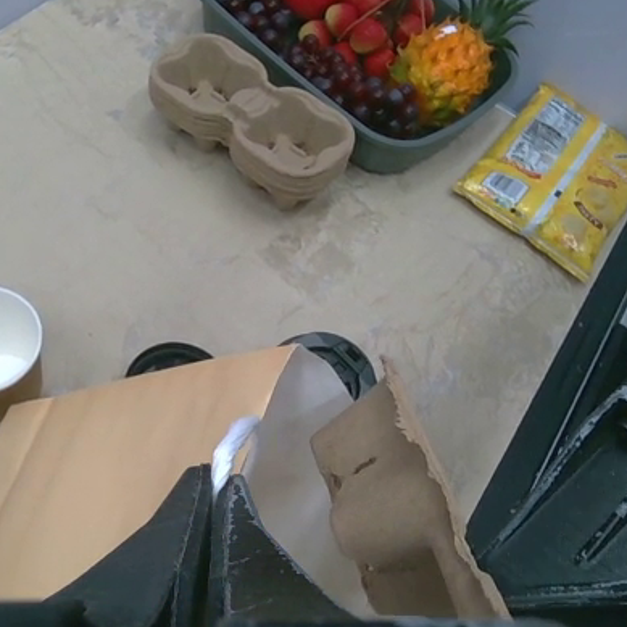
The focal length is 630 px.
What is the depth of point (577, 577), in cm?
18.4
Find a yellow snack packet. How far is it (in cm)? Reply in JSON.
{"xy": [558, 179], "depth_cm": 69.5}
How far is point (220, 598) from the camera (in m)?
0.08
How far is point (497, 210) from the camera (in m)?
0.67
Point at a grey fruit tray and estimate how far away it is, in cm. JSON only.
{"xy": [379, 153], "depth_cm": 64.9}
